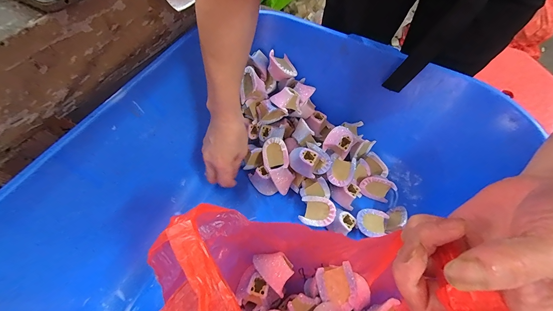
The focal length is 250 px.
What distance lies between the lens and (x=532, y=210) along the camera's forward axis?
0.125 m

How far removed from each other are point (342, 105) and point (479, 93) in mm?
196

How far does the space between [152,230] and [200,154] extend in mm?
137

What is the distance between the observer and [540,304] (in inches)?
4.56

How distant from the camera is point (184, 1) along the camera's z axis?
339 millimetres

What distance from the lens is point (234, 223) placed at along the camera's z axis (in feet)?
0.877

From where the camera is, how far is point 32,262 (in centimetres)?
26.1

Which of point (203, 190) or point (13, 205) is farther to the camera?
point (203, 190)

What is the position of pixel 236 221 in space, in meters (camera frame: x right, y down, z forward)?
(-0.043, 0.070, 0.266)

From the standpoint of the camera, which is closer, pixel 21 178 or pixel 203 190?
pixel 21 178

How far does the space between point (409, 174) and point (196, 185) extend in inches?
14.82

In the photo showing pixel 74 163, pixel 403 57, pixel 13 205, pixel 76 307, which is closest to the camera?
pixel 13 205

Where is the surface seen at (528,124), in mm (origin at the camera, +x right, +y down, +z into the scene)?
(330, -41, 326)

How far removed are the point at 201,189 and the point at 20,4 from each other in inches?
11.73

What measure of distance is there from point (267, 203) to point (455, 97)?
0.333 meters

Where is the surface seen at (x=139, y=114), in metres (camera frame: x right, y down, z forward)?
(-0.179, -0.053, 0.326)

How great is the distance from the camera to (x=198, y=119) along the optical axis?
1.363ft

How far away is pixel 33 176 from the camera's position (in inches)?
9.76

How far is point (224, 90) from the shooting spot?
0.325m

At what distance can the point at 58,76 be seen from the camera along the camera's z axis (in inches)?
10.74

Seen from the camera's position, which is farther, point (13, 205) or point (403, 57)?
point (403, 57)

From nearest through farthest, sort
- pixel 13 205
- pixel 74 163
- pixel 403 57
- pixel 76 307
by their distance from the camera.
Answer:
1. pixel 13 205
2. pixel 74 163
3. pixel 76 307
4. pixel 403 57

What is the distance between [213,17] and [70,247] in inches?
12.16
